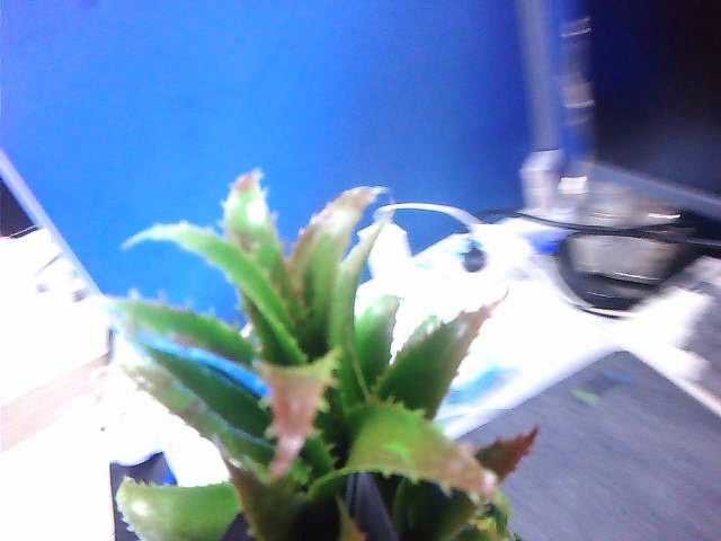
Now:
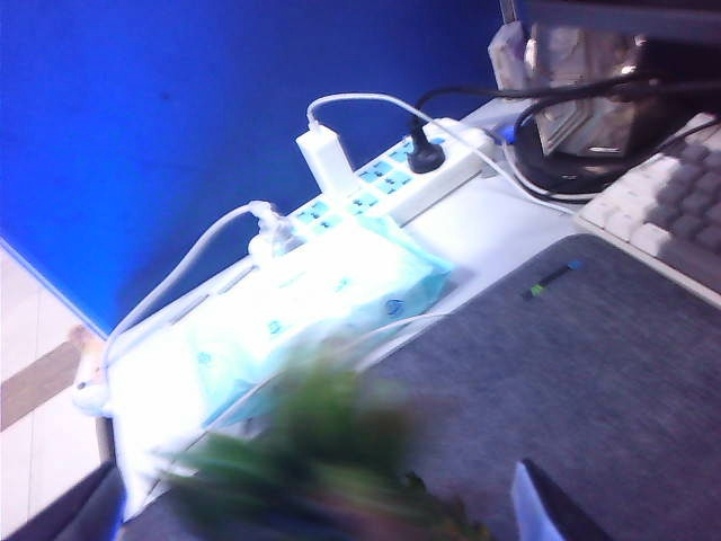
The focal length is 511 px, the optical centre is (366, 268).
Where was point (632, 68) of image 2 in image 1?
[663, 217]
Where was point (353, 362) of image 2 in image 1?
hidden
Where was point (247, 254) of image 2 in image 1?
hidden
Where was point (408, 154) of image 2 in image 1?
[459, 254]
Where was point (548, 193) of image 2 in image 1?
[583, 306]
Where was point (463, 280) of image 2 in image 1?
[509, 377]
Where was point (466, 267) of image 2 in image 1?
[511, 366]
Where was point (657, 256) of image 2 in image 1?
[687, 378]
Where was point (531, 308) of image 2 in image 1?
[580, 413]
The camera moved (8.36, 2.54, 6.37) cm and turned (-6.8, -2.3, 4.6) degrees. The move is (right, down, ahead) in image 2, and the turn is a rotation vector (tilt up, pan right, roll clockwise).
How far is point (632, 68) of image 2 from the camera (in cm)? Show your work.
Same point in image 1: (663, 217)
Lens distortion: small
Without the rotation = (663, 217) rotated by (6.8, 2.3, -4.6) degrees = (690, 127)
Shift in y = 127 - 68 = 59 px
Pixels from centre = 127 - 268 = -141 px
Depth = (focal length * move down - pixels from centre * move ahead) / shift = (511 * 2.54 - (-141) * 6.37) / 59 = (1297.94 - (-898.17)) / 59 = 2196.11 / 59 = 37.2 cm
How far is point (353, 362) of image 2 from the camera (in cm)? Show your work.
Same point in image 1: hidden, so can't triangulate
Depth: about 41.1 cm
